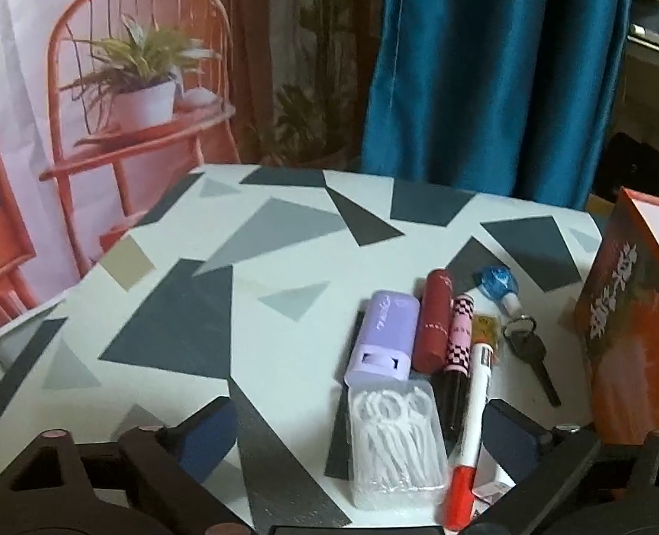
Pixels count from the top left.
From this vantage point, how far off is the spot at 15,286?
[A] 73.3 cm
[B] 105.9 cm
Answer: [A] 73.3 cm
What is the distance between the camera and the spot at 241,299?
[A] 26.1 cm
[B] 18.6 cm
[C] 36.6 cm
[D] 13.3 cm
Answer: [C] 36.6 cm
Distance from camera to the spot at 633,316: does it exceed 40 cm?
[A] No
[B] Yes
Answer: [A] No
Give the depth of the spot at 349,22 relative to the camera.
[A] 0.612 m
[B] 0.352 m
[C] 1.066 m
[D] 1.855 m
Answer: [C] 1.066 m
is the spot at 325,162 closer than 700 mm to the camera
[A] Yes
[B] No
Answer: [B] No
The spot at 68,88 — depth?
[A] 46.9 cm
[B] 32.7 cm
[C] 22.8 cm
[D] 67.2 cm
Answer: [D] 67.2 cm
